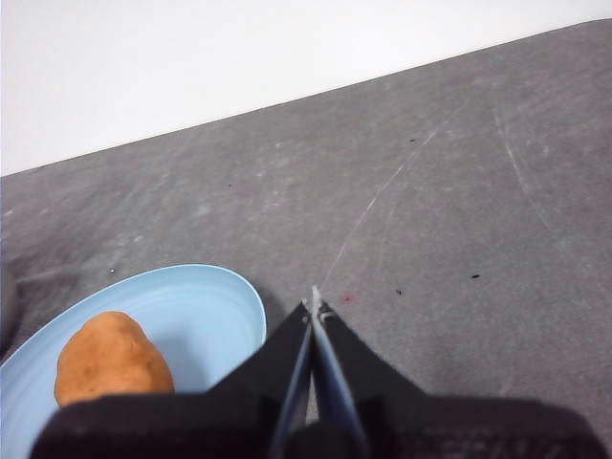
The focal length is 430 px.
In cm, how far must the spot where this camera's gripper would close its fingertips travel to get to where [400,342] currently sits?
15.1

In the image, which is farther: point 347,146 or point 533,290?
point 347,146

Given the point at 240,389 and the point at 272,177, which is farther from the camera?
the point at 272,177

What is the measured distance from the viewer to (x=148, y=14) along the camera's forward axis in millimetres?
685

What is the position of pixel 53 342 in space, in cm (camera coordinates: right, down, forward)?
(-19.7, 8.7, 32.7)

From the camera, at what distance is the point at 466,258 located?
1.025ft

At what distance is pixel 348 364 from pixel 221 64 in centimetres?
72.4

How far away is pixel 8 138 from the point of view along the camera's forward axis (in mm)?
788

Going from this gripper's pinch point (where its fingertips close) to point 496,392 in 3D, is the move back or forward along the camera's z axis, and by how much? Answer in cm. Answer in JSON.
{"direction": "forward", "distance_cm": 9.1}

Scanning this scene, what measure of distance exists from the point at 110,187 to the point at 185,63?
0.254 m

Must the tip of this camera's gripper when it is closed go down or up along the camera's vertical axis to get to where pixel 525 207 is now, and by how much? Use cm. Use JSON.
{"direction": "up", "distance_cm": 4.3}

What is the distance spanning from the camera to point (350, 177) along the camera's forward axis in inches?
18.15

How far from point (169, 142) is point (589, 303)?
2.161 feet

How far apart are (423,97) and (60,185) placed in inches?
22.58

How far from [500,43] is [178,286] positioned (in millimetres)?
653

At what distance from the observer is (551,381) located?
0.730ft

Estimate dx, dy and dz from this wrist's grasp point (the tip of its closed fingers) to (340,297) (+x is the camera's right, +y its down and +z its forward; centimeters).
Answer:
(2.0, 2.5, 18.0)

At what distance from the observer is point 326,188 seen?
0.455 m

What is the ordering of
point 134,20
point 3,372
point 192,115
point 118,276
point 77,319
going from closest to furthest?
point 3,372
point 77,319
point 118,276
point 134,20
point 192,115

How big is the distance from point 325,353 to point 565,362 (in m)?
0.188

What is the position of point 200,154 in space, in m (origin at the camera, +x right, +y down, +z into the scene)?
(-0.169, -0.110, 0.645)

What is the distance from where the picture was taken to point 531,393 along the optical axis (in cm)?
22.0

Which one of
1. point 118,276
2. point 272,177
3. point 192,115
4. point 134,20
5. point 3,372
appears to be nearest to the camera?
point 3,372

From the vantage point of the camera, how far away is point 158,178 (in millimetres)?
605

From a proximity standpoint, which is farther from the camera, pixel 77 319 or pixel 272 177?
pixel 272 177

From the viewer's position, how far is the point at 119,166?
2.264 feet

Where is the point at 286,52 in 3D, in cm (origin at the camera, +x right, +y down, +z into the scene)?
(-4.5, -29.2, 71.6)
